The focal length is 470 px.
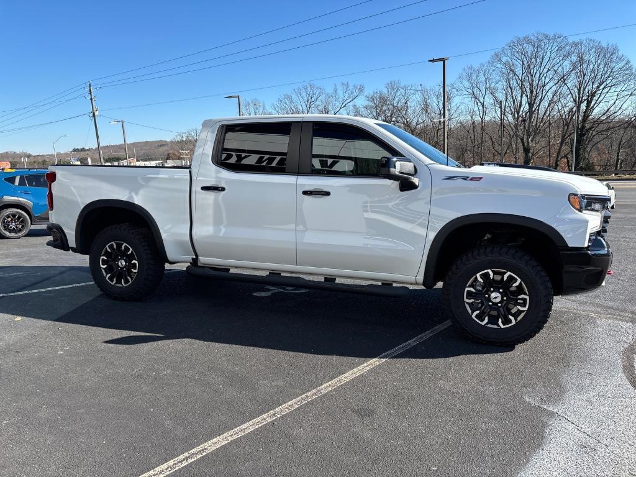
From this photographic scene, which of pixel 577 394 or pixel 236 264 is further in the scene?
pixel 236 264

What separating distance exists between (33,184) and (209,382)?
1060cm

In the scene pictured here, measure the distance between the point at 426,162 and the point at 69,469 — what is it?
11.3 feet

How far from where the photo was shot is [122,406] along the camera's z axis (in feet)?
10.3

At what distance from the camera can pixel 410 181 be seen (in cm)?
406

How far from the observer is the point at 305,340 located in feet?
14.0

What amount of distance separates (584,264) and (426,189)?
1.40 metres

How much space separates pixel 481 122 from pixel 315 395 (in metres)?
67.2

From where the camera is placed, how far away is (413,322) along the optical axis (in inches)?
188

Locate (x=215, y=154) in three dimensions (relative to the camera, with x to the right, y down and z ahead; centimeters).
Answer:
(-108, -88, 492)

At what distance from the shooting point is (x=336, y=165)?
446 cm

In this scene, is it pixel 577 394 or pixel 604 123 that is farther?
pixel 604 123

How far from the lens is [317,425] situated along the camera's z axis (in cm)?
289

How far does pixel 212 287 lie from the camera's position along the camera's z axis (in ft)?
20.3

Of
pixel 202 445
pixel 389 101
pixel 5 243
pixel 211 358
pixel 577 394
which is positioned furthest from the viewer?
pixel 389 101

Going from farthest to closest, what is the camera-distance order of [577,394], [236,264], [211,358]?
[236,264] > [211,358] > [577,394]

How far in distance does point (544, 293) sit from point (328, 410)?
2106mm

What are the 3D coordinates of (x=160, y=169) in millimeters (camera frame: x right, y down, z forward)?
(-1709, -745, 5066)

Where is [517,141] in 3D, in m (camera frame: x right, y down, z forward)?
(26.55, -12.84, 62.06)

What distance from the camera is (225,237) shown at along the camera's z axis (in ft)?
15.8

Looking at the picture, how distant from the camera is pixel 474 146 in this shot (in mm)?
65312

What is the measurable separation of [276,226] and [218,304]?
55.4 inches

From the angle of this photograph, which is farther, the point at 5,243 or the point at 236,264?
the point at 5,243
